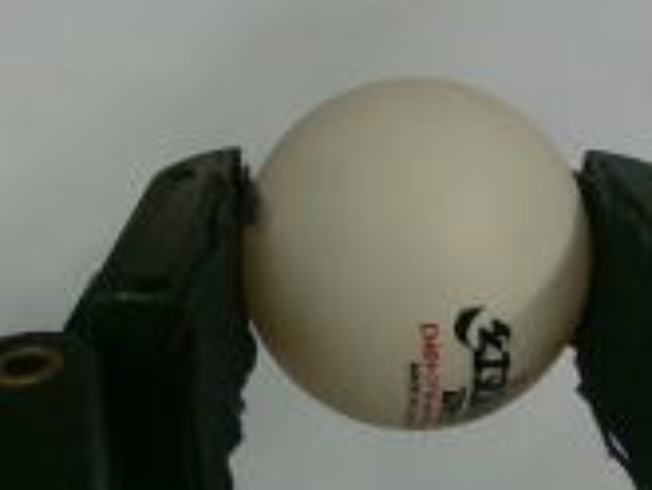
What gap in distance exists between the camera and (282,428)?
9.46 inches

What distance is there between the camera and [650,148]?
0.854 feet

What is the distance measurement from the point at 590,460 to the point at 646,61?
0.12 m

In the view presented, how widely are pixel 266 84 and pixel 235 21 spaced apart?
0.082 feet

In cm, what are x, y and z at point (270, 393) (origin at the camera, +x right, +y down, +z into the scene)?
(-1.5, 4.1, 24.3)

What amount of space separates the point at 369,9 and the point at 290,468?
0.14 metres

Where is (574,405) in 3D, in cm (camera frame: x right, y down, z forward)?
(6.9, 4.4, 24.1)

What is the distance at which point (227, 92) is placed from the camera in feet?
0.87

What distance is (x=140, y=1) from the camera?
0.904 feet

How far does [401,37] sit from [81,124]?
10.4cm

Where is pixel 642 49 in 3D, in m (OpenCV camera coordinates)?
(0.101, -0.062, 0.269)

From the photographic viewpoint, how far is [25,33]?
0.27 meters

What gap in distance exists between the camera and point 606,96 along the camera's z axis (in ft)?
0.87

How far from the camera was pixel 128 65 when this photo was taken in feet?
0.89

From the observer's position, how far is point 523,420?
240 mm

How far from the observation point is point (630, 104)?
26.4 centimetres
